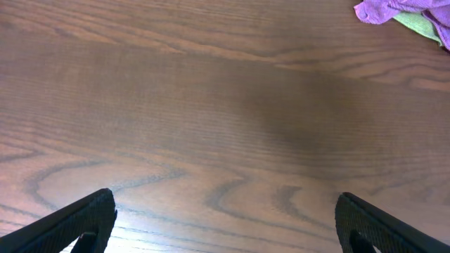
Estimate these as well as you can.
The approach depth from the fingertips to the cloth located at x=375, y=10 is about 35.5 cm.
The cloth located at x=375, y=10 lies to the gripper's right.
